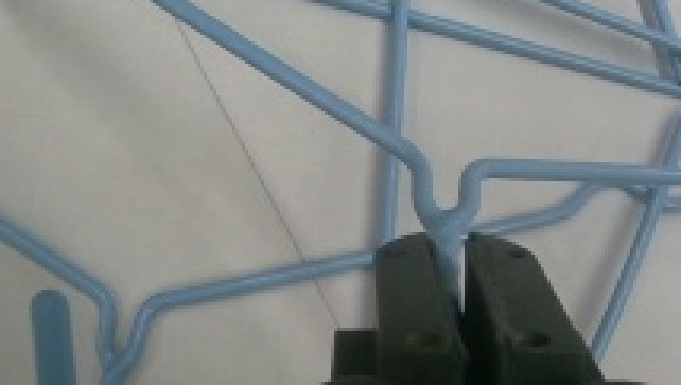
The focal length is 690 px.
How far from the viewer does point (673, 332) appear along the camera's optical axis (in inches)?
8.45

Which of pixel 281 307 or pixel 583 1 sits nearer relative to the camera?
pixel 281 307

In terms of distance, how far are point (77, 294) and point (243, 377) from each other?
0.051 meters

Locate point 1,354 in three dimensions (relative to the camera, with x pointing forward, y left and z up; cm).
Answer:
(18.8, 9.1, -4.4)

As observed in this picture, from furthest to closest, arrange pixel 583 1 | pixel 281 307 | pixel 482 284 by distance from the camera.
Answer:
1. pixel 583 1
2. pixel 281 307
3. pixel 482 284

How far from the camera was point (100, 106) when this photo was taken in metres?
0.202

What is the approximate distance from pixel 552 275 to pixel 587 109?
0.055 meters

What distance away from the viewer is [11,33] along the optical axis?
202mm

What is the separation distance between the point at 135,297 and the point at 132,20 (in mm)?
79

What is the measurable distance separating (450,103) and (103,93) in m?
0.102

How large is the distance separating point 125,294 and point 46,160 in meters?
0.043

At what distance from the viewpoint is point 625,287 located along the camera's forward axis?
0.700 feet

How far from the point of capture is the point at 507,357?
0.073 meters

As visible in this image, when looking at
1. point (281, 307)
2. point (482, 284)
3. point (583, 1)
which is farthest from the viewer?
point (583, 1)

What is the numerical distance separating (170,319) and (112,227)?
30 millimetres

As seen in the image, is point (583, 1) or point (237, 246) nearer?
point (237, 246)

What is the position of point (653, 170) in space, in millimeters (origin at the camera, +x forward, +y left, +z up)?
(222, -103, 7)

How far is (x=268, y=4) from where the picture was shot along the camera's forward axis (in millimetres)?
214

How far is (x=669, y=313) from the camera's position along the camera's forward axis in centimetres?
21.6

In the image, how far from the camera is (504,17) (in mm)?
223

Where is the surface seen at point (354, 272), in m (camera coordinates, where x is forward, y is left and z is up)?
(0.204, -0.005, -0.024)

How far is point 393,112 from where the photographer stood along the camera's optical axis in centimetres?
21.3
